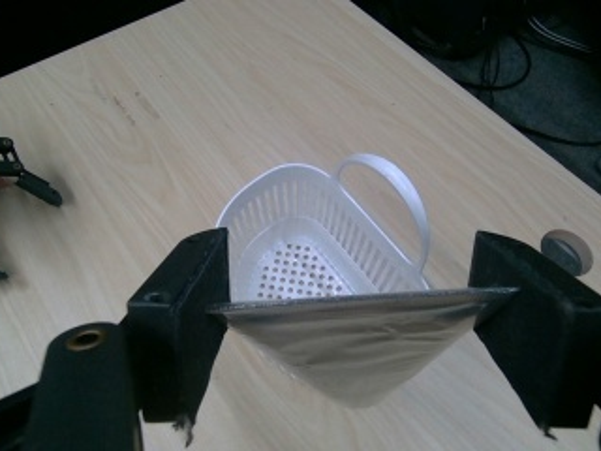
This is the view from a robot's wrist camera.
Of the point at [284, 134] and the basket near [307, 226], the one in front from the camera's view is the basket near [307, 226].
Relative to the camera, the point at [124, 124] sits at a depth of forty-six centimetres.
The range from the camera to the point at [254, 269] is thirty-seven centimetres.
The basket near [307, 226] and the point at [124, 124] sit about twenty-five centimetres from each other.
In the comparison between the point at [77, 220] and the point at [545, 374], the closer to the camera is the point at [545, 374].
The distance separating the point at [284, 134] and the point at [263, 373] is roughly twenty-five centimetres.
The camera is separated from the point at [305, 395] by thirty-three centimetres.
